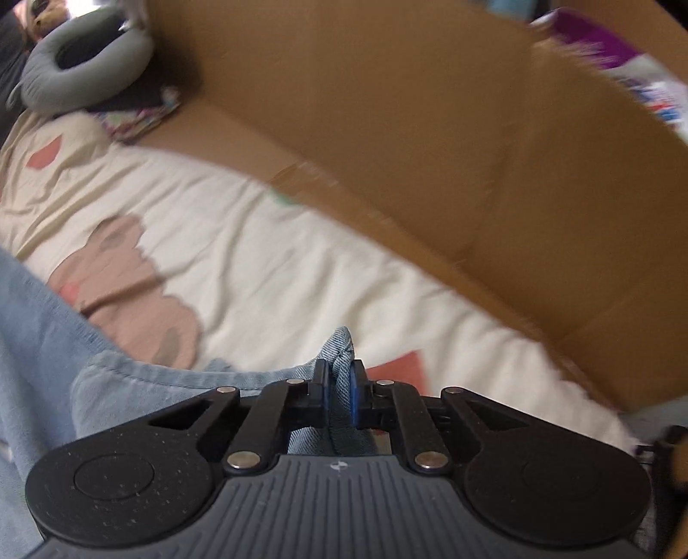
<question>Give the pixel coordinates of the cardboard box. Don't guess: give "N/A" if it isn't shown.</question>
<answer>(430, 142)</answer>
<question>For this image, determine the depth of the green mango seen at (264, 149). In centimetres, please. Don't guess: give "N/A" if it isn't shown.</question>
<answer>N/A</answer>
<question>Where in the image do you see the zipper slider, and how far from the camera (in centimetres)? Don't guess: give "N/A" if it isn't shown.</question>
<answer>N/A</answer>
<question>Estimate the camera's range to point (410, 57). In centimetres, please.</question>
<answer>18.1 cm</answer>
